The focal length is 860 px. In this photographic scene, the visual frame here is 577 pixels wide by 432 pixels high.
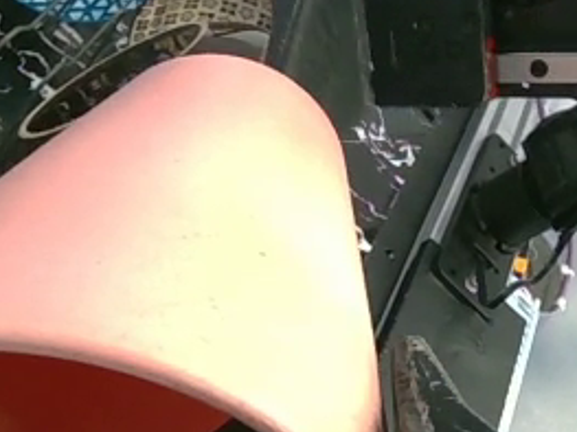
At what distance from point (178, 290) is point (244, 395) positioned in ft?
0.052

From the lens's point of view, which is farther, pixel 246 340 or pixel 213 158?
pixel 213 158

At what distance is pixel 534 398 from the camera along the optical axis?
68.6 cm

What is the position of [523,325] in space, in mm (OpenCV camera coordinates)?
(201, 94, 714)

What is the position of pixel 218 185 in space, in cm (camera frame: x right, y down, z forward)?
(-1.0, -0.4, 12.5)

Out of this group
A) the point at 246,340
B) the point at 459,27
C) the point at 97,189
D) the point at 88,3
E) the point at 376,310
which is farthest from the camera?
the point at 376,310

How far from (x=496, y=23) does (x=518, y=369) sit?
1.550 ft

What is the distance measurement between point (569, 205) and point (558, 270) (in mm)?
147

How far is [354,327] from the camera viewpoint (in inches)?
4.64

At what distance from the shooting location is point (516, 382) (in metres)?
0.677

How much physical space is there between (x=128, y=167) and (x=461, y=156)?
665 millimetres

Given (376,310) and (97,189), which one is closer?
(97,189)

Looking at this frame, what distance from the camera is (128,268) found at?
0.095 meters

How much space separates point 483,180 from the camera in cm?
74.8

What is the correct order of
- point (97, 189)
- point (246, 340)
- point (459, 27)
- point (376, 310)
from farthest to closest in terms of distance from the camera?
point (376, 310) > point (459, 27) > point (97, 189) > point (246, 340)

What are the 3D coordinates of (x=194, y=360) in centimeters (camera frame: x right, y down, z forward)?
(-0.9, 1.4, 8.5)

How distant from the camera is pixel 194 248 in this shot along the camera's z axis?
0.104m

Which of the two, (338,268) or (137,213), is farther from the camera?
(338,268)

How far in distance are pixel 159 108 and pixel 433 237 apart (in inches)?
21.82

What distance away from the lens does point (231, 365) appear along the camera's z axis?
8.7 cm

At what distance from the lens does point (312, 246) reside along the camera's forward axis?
126 millimetres

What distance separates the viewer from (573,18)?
0.257 m

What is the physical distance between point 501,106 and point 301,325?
76.5cm
